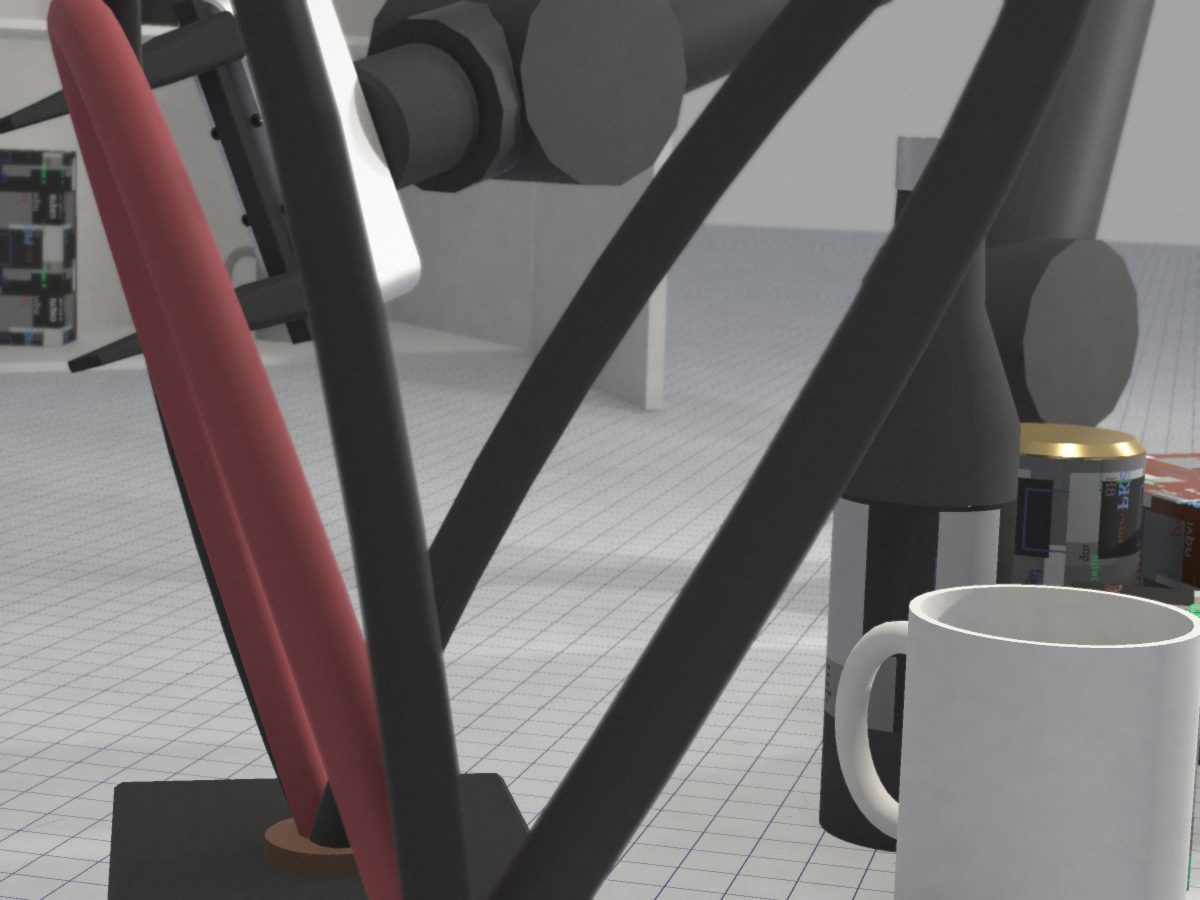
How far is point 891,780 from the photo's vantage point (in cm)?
73.4

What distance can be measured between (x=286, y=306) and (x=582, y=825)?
1.773ft

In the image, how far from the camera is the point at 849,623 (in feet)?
2.42

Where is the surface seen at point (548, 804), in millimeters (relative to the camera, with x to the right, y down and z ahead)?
(-7, 48, 308)

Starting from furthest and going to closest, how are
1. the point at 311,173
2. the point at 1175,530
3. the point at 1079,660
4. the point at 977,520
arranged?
the point at 1175,530 > the point at 977,520 > the point at 1079,660 > the point at 311,173

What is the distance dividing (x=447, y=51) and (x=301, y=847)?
0.48 metres

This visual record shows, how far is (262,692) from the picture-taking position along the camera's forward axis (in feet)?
1.67

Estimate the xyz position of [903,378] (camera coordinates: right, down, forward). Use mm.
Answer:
(42, -10, 315)

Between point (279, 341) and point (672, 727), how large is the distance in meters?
1.96

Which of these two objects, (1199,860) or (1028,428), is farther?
(1028,428)

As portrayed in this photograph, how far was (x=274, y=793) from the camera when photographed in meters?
0.56

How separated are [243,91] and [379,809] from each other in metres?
0.57

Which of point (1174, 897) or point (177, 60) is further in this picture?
point (177, 60)

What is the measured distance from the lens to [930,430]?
2.349ft

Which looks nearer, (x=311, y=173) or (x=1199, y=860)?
(x=311, y=173)

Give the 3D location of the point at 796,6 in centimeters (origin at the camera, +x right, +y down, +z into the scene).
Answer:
(3.3, -7.5, 38.1)

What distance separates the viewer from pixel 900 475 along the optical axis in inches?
28.35

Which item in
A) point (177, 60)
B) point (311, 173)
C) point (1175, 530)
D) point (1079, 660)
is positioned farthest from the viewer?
point (1175, 530)

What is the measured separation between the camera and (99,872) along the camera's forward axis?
69.3cm

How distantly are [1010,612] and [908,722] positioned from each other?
0.198 feet

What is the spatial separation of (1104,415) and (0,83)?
1.46 meters

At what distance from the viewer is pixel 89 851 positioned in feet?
2.34

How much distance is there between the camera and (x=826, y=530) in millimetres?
1325
